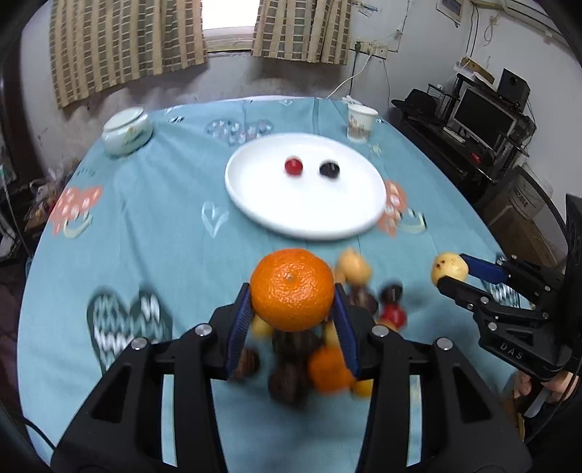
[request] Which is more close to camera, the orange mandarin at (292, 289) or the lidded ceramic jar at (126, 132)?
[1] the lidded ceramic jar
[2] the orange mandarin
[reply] 2
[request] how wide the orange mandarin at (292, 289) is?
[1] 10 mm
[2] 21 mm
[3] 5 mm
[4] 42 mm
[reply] 4
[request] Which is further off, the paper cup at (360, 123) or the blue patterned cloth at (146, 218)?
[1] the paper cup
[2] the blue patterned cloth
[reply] 1
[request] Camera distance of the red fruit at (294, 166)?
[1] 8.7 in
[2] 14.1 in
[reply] 2
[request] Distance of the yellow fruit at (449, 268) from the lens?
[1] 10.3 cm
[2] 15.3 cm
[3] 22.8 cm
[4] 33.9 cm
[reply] 2
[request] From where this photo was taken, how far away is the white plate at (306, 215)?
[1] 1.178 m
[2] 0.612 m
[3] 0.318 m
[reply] 3
